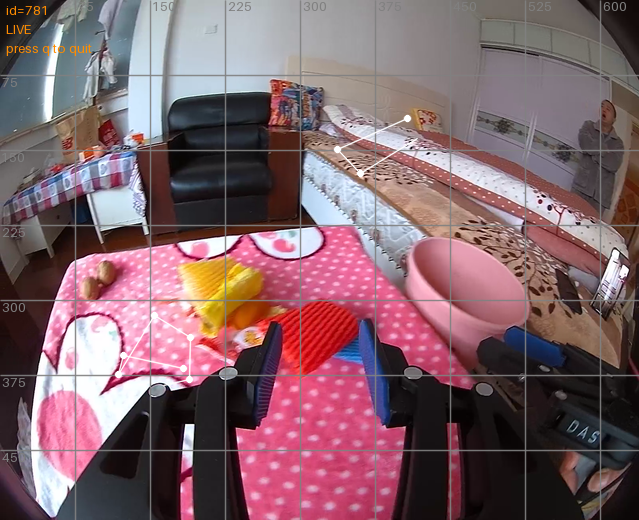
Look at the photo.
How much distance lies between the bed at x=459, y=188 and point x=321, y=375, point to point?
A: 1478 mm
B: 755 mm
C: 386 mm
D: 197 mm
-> B
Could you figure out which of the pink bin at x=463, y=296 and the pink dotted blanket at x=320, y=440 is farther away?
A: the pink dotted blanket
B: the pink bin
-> B
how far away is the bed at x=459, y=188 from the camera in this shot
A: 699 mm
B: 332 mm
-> A
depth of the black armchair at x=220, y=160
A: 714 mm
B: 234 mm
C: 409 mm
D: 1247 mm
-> D
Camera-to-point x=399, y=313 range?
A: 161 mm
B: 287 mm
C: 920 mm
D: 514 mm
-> B
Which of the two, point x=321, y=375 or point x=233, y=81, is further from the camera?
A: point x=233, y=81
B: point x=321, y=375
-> A
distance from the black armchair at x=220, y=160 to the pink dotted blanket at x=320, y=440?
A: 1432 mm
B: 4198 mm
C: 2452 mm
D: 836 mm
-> A
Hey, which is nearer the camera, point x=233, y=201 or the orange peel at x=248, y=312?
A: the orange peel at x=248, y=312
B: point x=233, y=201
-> A
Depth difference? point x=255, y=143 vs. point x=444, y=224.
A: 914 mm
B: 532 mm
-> A
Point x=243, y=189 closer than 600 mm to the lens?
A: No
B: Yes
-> A
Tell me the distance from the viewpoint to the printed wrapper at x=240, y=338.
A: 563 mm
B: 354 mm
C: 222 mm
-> C
